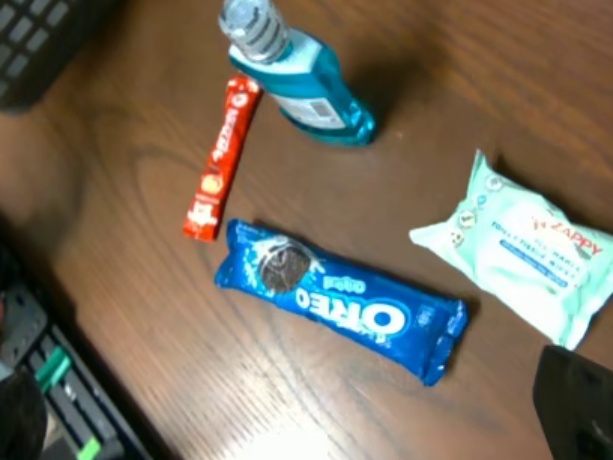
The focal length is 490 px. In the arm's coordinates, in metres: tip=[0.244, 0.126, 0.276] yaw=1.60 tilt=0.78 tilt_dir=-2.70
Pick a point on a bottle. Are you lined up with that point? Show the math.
Bottle: at (277, 53)
Going straight down, the gripper lands at: (420, 371)
Gap right in the image ≈ -0.055 m
Gap up in the image ≈ 0.179 m
Image right, in the arm's axes = (cos(yaw), sin(yaw)) = (cos(1.60), sin(1.60)) = (-0.029, 1.000)
Image up, in the arm's axes = (-sin(yaw), cos(yaw)) = (-1.000, -0.029)
Move = gap right · image right + gap up · image up = -0.055 · (-0.029, 1.000) + 0.179 · (-1.000, -0.029) = (-0.177, -0.060) m
Goal = tip + move = (0.244, 0.126) + (-0.177, -0.060) = (0.067, 0.066) m
Distance to move = √((-0.177)² + (-0.060)²) = 0.187 m
Lined up (within 0.02 m)? 0.187 ≥ 0.02, so no
